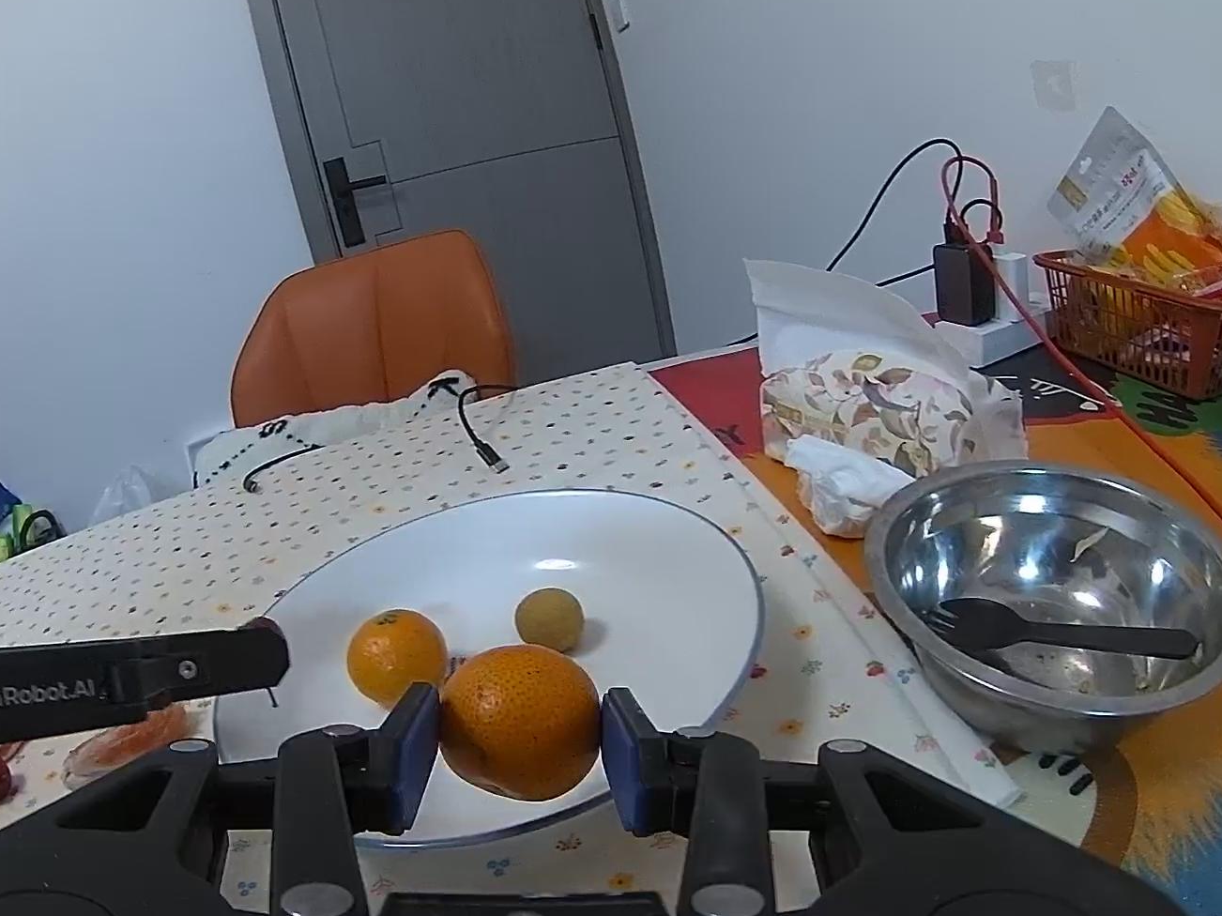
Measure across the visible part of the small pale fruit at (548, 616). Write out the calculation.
Real size ≈ 2.7 cm
Edge pixels: (516, 608), (583, 626)
Apparent size = √((583 − 516)² + (626 − 608)²) = 69 px
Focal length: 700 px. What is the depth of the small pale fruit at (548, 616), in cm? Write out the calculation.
Depth = focal length × real size / apparent size = 700 × 2.7 / 69 = 27.4 cm
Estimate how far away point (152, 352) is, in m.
1.674
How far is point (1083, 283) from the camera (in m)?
0.431
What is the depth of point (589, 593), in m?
0.307
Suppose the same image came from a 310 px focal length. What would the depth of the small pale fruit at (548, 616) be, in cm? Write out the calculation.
Depth = focal length × real size / apparent size = 310 × 2.7 / 69 = 12.1 cm
